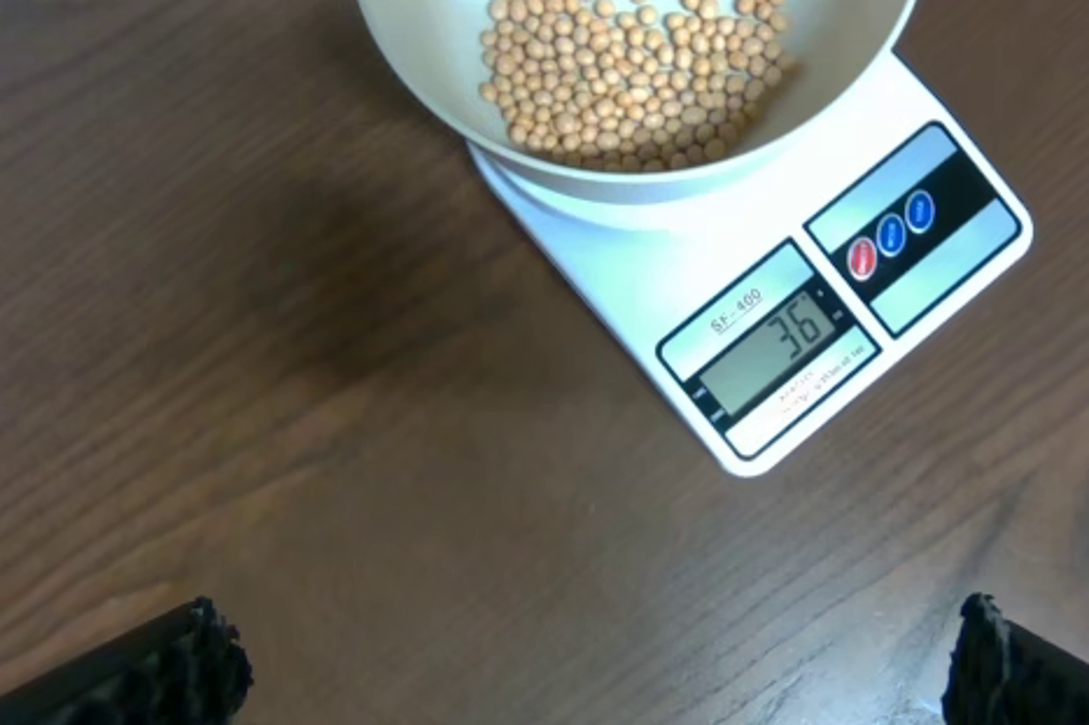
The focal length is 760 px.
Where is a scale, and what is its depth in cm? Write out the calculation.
Location: (768, 285)
Endpoints: (604, 321), (908, 70)
Span in the image = sqrt((908 - 604)**2 + (321 - 70)**2) = 394 px
Physical span ~ 15.4 cm
Distance = focal length * physical span / span in the image = 760 * 15.4 / 394 = 29.7 cm
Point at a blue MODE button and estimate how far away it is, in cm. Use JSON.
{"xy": [917, 203], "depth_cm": 28.9}
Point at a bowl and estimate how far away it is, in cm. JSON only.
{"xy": [425, 5], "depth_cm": 25.5}
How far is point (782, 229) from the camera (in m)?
0.287
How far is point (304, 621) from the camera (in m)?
0.296
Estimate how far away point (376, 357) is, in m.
0.308
